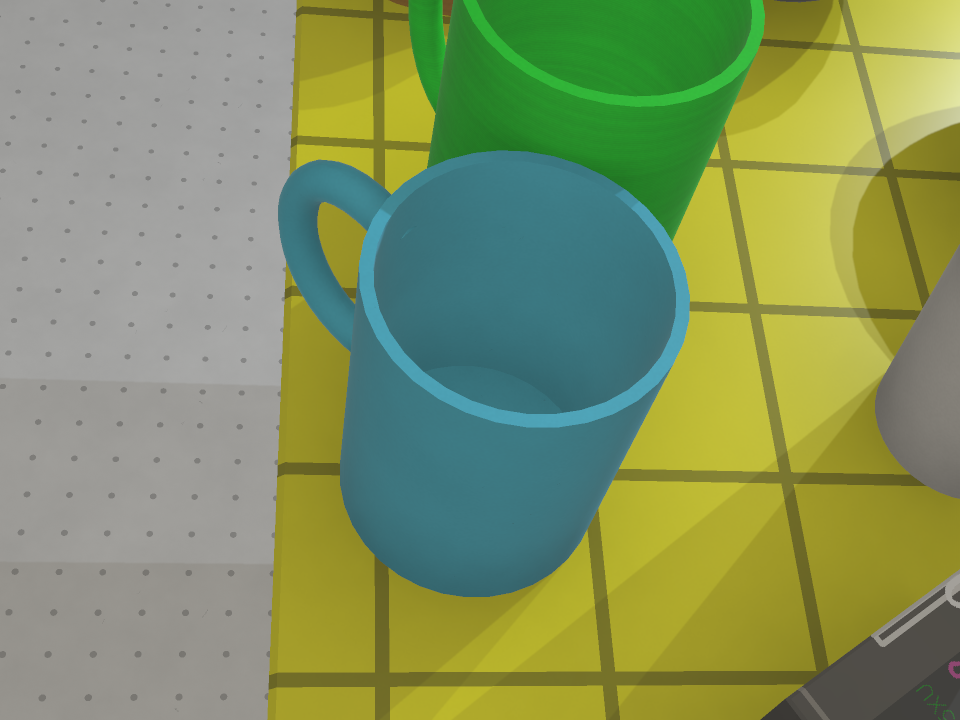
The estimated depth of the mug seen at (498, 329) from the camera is 34 centimeters.
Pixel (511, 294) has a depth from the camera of 32 centimeters.
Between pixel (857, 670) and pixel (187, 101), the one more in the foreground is pixel (857, 670).
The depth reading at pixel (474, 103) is 29 centimeters.
